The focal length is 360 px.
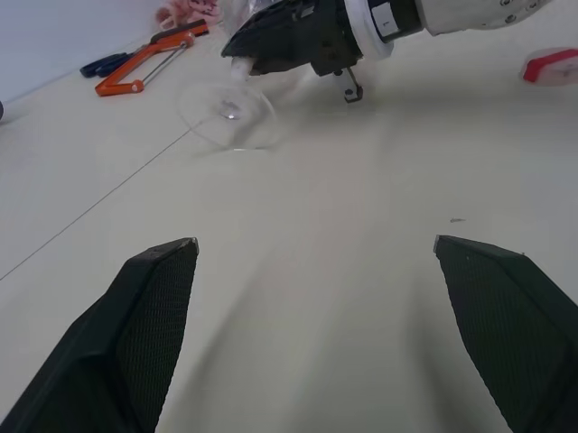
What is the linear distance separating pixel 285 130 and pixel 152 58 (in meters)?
0.392

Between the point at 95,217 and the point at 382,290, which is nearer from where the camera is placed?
the point at 382,290

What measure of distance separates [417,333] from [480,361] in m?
0.045

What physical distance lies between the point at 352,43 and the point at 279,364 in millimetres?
195

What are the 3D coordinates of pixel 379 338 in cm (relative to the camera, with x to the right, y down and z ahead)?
(3.2, 4.5, 12.8)

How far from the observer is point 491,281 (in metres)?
0.077

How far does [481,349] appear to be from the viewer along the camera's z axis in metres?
0.081

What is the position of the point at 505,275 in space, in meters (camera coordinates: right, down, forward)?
(0.043, 0.013, 0.072)

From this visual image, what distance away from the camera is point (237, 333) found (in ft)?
0.469

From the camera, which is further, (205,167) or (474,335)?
(205,167)

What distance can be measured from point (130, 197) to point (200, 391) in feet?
0.521

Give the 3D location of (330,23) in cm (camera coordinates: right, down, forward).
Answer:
(2.4, -11.6, 21.8)

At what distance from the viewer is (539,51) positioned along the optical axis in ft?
0.879

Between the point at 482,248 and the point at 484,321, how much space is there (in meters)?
0.017

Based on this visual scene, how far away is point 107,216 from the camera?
231 millimetres

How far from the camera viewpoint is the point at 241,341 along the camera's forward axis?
14.0cm

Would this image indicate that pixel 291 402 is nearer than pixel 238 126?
Yes

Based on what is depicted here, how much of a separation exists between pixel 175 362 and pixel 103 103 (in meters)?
0.426

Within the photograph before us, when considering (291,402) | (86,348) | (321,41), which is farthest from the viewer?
(321,41)

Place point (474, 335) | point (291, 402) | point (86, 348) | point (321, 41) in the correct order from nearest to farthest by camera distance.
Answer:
point (86, 348)
point (474, 335)
point (291, 402)
point (321, 41)

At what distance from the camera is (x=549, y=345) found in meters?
0.061

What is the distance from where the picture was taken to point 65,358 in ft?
0.186

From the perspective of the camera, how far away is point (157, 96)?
0.397 m
